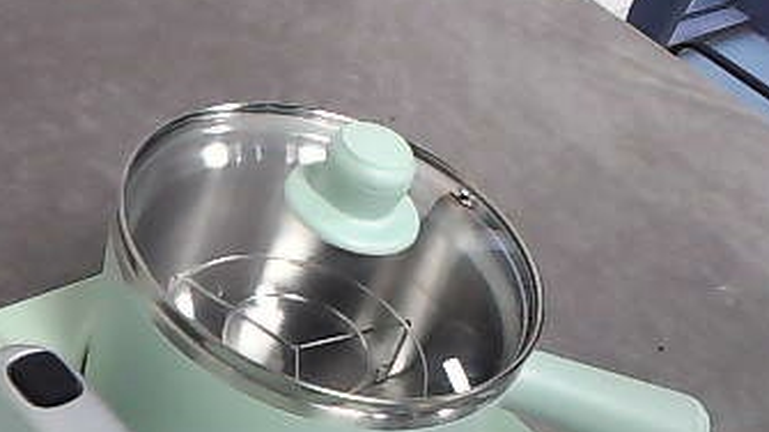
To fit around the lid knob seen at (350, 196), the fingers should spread 4cm.
